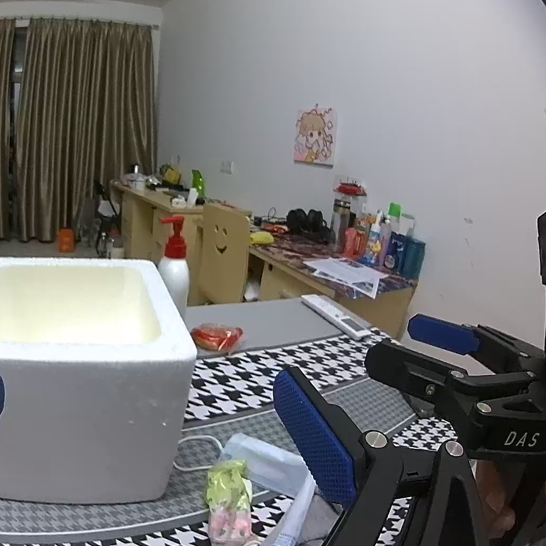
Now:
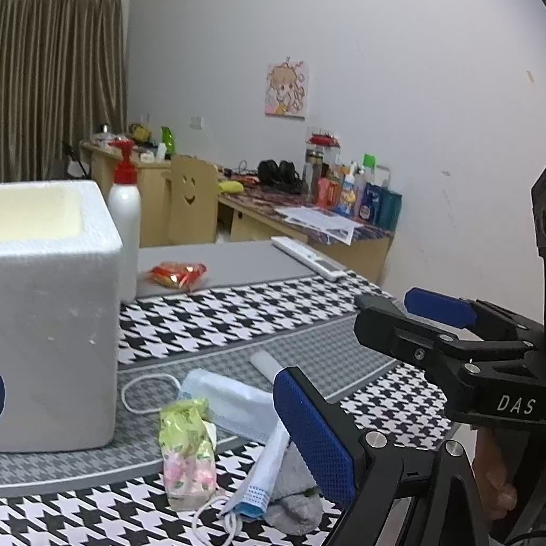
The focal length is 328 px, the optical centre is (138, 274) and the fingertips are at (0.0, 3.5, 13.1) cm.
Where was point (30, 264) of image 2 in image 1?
[123, 368]
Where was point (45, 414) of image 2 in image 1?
[108, 474]
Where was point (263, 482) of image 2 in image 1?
[291, 530]
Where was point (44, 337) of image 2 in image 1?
[124, 420]
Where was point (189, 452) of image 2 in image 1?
[231, 505]
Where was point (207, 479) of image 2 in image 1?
[243, 527]
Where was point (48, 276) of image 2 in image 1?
[137, 377]
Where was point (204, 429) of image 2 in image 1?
[243, 485]
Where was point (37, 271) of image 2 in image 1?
[129, 374]
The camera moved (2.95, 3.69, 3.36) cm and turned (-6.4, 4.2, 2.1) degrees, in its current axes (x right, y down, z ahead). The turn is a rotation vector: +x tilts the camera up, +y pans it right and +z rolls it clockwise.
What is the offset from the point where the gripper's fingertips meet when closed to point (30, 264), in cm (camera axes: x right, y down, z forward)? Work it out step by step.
Match in image 1: (123, 368)
Lens distortion: small
Without the rotation = (123, 368) rotated by (6.4, -4.2, -2.1) degrees = (102, 331)
Shift in x = 102 − 30 = 72 px
Pixels from centre = 102 − 138 = -36 px
Depth = (focal length × move right − pixels from centre × move ahead) ÷ shift = (328 × 2.95 − (-36) × 3.36) ÷ 72 = (967.6 − (-120.96)) ÷ 72 = 1088.56 ÷ 72 = 15.1 cm
Right of the camera ≈ -5.2 cm
Down from the camera ≈ -0.5 cm
From the fingertips = (right, down, depth) − fingertips = (-5.2, -0.5, 15.1) − (0.0, 3.5, 13.1) = (-5.2, -4.0, 2.0) cm
Between the fingers? no
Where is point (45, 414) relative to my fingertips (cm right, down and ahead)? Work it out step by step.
Match in image 1: (108, 474)
Lens distortion: too large to triangulate
Depth by eye ≈ 18.9 cm
Right of the camera ≈ -5.9 cm
Down from the camera ≈ 8.9 cm
From the fingertips = (right, down, depth) − fingertips = (-5.9, 8.9, 18.9) − (0.0, 3.5, 13.1) = (-5.9, 5.4, 5.8) cm
Between the fingers? no
